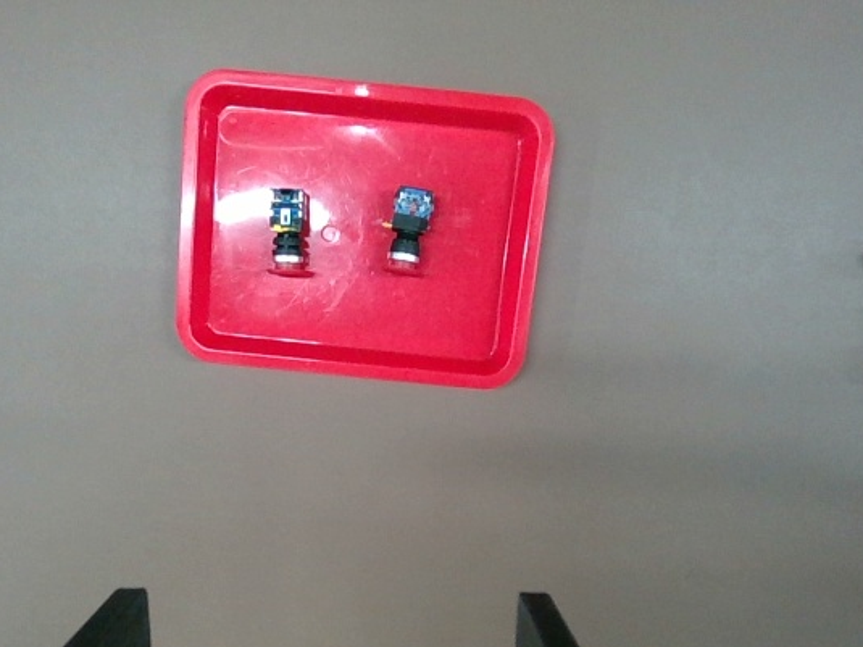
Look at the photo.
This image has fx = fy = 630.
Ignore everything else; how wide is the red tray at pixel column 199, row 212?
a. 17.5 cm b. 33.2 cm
b
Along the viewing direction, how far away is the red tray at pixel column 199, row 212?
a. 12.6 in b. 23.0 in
b
